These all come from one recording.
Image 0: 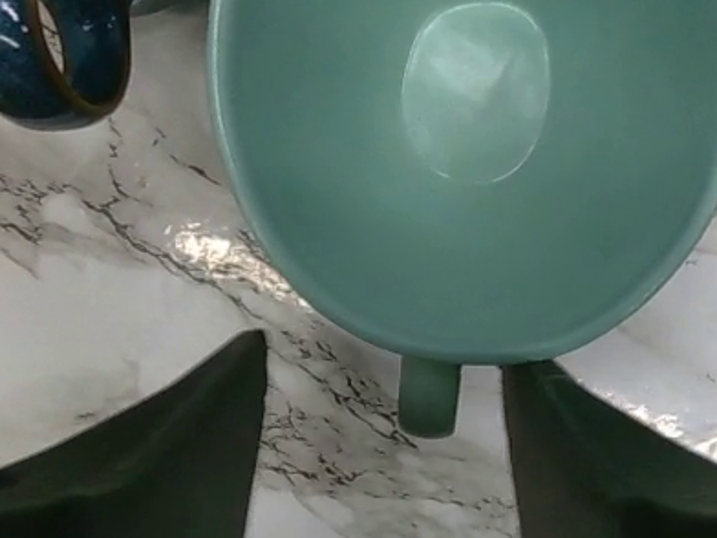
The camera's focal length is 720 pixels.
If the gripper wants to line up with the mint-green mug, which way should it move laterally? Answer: right
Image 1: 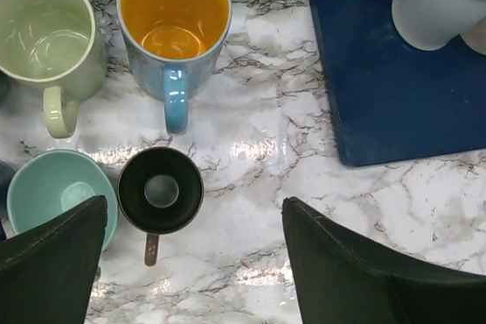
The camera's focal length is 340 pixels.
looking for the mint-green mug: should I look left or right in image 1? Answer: left
